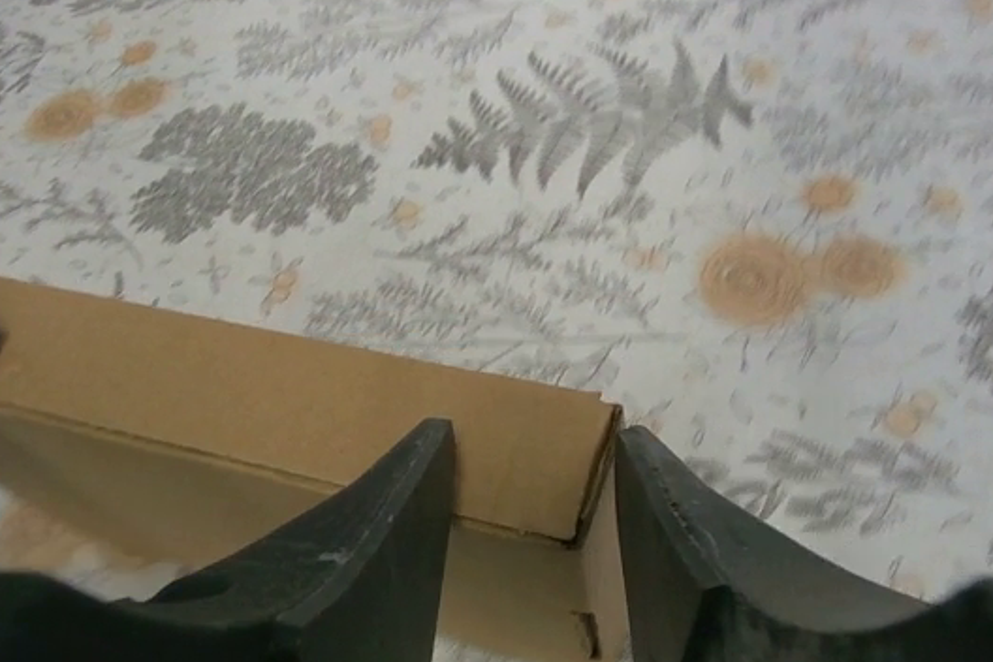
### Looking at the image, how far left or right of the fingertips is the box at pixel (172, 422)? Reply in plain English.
Estimate: 7.4 centimetres left.

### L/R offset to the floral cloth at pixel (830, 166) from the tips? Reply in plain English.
It's 12.7 centimetres right.

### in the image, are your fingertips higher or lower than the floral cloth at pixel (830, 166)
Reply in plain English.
The fingertips are lower in the image.

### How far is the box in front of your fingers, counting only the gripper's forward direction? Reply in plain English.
Roughly 1.2 centimetres ahead of the tips.

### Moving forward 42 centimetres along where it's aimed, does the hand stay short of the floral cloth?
No.

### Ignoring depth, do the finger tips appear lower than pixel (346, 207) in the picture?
Yes.

